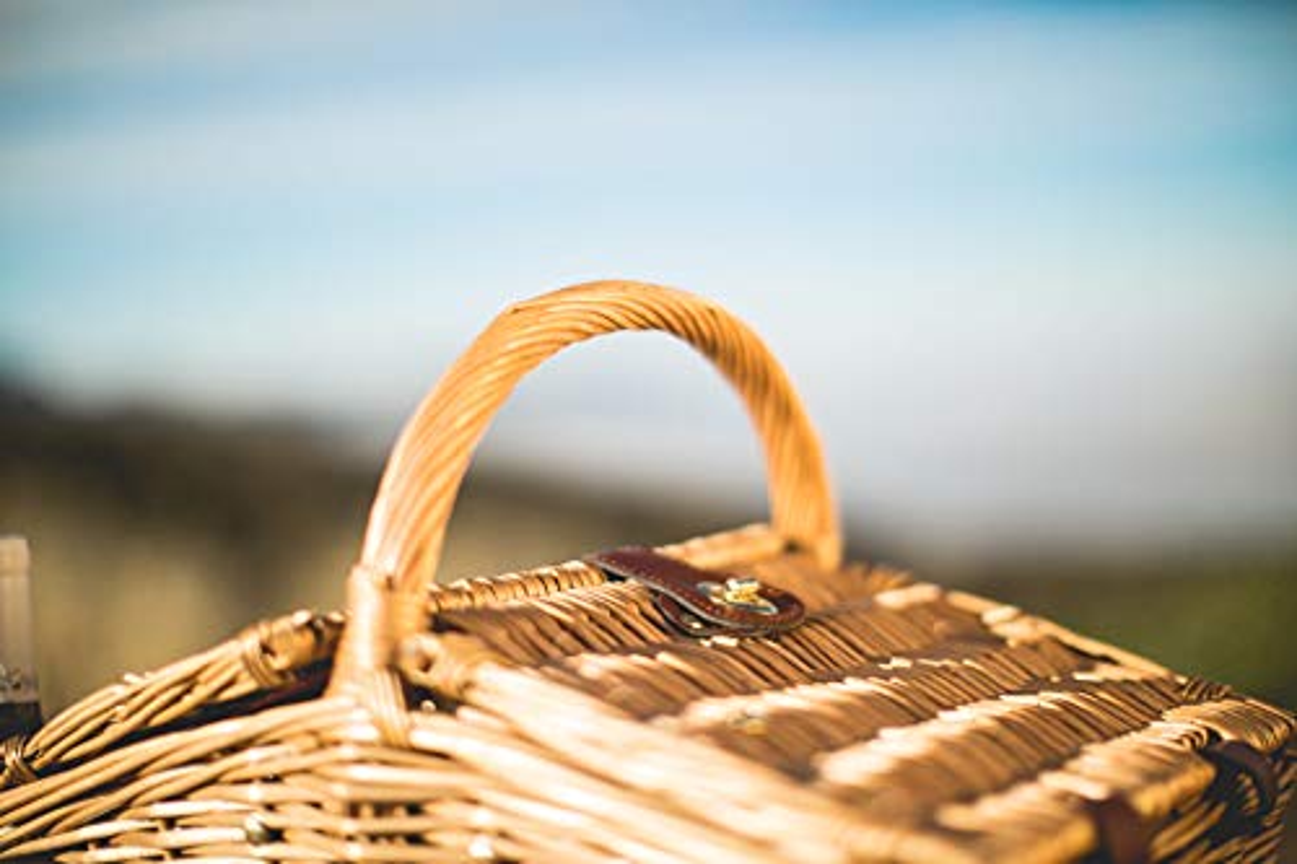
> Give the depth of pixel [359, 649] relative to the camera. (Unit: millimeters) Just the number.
1052
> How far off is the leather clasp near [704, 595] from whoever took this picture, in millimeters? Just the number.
1205
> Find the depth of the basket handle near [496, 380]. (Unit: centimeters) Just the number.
110.1
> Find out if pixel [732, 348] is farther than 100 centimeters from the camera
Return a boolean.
true
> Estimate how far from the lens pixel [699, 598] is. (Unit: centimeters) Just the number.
120.2
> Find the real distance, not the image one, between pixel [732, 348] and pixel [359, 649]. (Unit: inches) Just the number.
13.9
